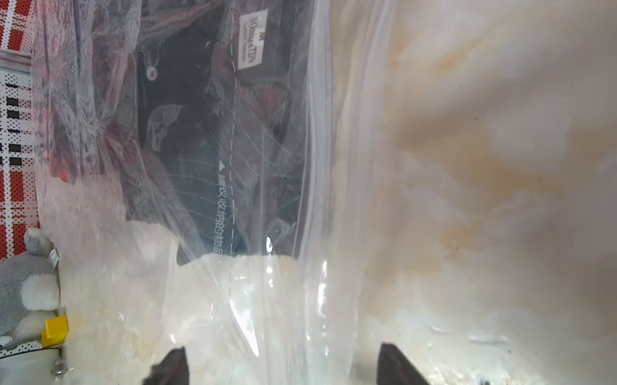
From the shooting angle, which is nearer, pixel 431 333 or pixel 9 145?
pixel 431 333

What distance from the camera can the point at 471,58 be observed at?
5.70 inches

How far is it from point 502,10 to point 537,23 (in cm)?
1.4

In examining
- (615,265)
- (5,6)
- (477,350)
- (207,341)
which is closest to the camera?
(615,265)

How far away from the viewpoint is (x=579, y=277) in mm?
125

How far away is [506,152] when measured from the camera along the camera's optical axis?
0.450ft

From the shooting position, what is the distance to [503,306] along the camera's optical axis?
13.7cm

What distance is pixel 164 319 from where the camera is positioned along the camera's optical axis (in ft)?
0.938

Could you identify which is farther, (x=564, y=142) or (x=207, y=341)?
(x=207, y=341)

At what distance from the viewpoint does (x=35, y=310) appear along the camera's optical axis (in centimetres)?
48.7

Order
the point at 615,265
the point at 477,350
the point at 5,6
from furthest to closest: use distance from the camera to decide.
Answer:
the point at 5,6
the point at 477,350
the point at 615,265

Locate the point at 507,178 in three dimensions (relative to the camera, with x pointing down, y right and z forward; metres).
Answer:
(-0.005, 0.080, 0.137)

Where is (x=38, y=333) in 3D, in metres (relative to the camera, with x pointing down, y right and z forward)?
(0.223, -0.460, 0.487)

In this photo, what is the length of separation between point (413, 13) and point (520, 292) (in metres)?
0.125

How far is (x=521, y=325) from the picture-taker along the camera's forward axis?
0.440 feet

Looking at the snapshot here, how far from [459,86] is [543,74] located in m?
0.029

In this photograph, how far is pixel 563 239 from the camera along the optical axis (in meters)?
0.127

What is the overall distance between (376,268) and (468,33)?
109 mm

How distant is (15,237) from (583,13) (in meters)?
0.910

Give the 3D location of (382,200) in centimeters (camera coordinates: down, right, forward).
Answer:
(0.4, 3.7, 16.6)

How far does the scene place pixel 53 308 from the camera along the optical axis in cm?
50.3

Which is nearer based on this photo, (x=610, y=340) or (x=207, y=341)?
(x=610, y=340)
